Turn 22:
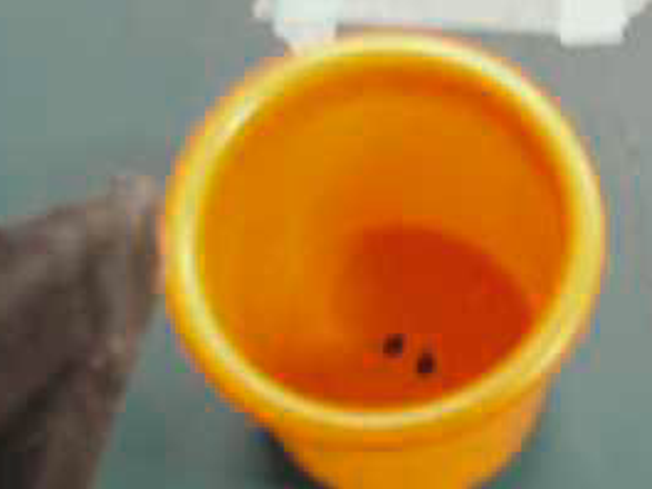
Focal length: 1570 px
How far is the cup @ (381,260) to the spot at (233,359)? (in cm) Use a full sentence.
The straight-line distance between the cup @ (381,260) and the spot at (233,359) is 6.3 cm.

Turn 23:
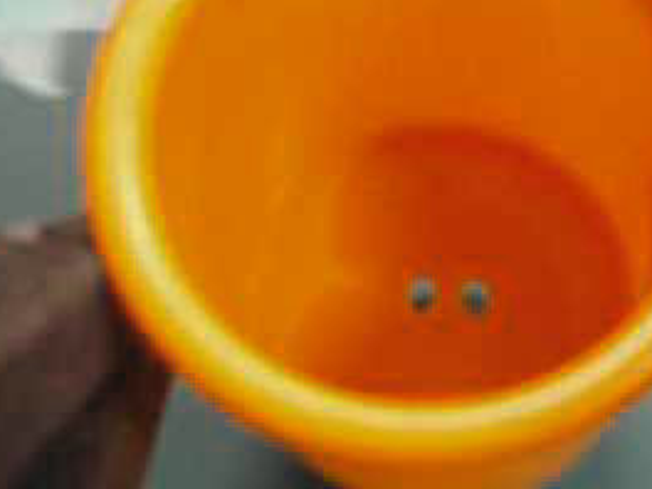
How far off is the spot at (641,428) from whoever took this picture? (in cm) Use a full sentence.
The distance from the camera to the spot at (641,428) is 19.1 cm.

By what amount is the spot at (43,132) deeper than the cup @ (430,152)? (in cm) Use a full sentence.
Along the optical axis, the spot at (43,132) is offset behind the cup @ (430,152) by 5.3 cm.

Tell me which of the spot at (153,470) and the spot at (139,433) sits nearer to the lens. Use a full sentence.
Comparing how far the spot at (153,470) and the spot at (139,433) are from the camera, the nearer is the spot at (139,433).

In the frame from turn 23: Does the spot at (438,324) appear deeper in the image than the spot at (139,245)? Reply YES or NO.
YES

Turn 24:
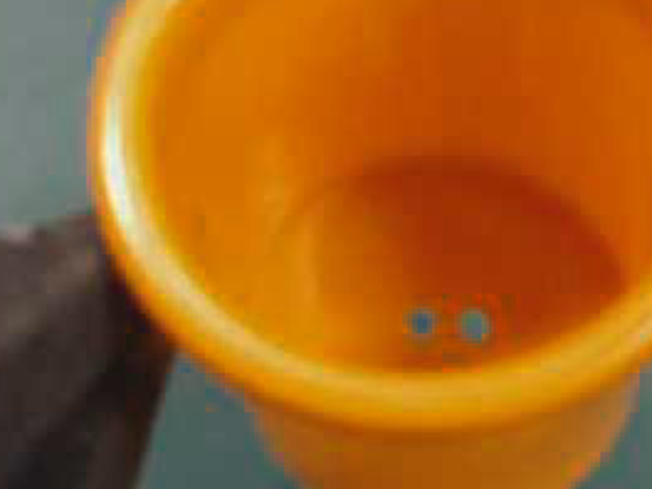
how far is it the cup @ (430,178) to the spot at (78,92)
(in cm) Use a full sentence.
Taking depth into account, the cup @ (430,178) and the spot at (78,92) are 7.1 cm apart.

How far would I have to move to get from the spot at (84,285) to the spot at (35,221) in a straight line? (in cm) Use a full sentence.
The spot at (35,221) lies at a distance from the spot at (84,285) of about 8.6 cm.

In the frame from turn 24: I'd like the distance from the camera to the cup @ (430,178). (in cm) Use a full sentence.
The distance from the camera to the cup @ (430,178) is 16.9 cm.

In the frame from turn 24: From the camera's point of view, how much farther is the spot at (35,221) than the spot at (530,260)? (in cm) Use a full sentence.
The spot at (35,221) sits deeper in the scene than the spot at (530,260), by 4.7 cm.

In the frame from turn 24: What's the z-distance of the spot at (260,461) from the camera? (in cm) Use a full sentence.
Along the camera's viewing axis, the spot at (260,461) is 20.2 cm out.

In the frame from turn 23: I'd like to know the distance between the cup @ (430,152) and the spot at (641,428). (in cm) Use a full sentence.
As the crow flies, the cup @ (430,152) to the spot at (641,428) is 5.2 cm.

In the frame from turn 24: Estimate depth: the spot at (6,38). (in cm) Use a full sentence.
The range from the camera to the spot at (6,38) is 22.4 cm.

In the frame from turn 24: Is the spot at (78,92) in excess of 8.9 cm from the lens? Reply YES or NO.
YES

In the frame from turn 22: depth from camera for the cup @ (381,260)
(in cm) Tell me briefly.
The cup @ (381,260) appears at a camera distance of 25.5 cm.

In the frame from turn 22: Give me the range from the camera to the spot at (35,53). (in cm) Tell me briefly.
The depth of the spot at (35,53) is 28.7 cm.

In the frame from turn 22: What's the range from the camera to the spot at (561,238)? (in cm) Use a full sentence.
Relative to the camera, the spot at (561,238) sits at a depth of 20.8 cm.

